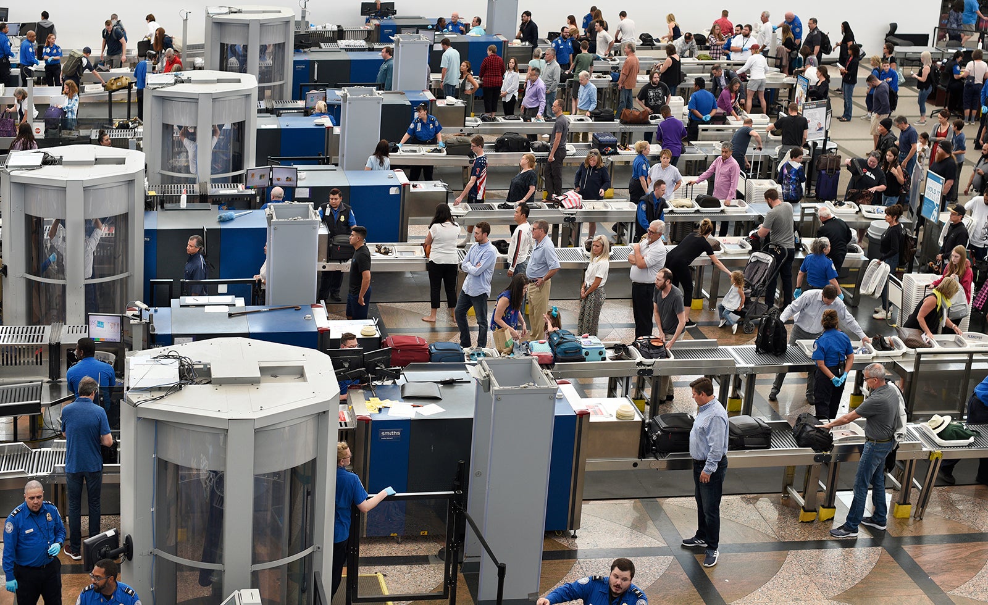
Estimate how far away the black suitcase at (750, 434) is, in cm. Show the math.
Opposite edges: (728, 432), (771, 432)
Physical size: about 35.6 cm
Size in pixels = 771 - 728 = 43 px
Focal length: about 1180 px
Distance = focal length * physical size / size in pixels = 1180 * 35.6 / 43 = 976.9 cm
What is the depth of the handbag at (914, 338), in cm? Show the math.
Opposite edges: (897, 328), (931, 346)
Physical size: about 38.6 cm
Size in pixels = sqrt((931 - 897)^2 + (346 - 328)^2) = 38 px
Distance = focal length * physical size / size in pixels = 1180 * 38.6 / 38 = 1198.6 cm
